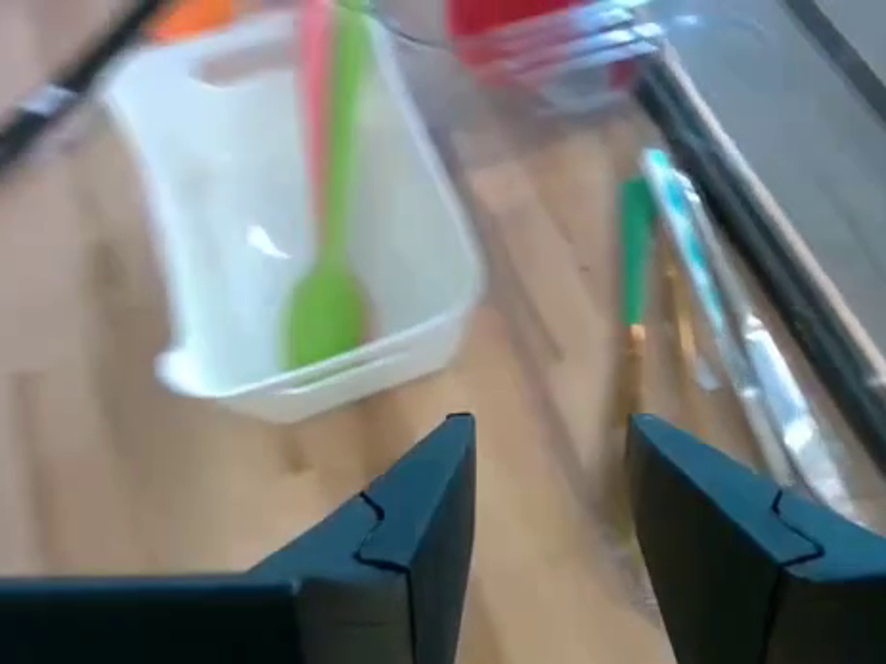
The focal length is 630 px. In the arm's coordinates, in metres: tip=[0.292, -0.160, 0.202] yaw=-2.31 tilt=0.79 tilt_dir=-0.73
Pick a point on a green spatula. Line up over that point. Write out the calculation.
Green spatula: at (326, 316)
Going straight down, the gripper lands at: (526, 557)
Gap right in the picture ≈ -0.102 m
Gap up in the picture ≈ 0.112 m
Picture right, in the arm's axes = (cos(yaw), sin(yaw)) = (cos(-2.31), sin(-2.31)) = (-0.674, -0.739)
Picture up, in the arm's axes = (-sin(yaw), cos(yaw)) = (0.739, -0.674)
Move = gap right × picture right + gap up × picture up = -0.102 × (-0.674, -0.739) + 0.112 × (0.739, -0.674) = (0.152, 0.000) m
Goal = tip + move = (0.292, -0.160) + (0.152, 0.000) = (0.444, -0.160) m
Distance to move = √(0.152² + 0.000²) = 0.152 m
Lined up already (within 0.02 m)? 0.152 ≥ 0.02, so no
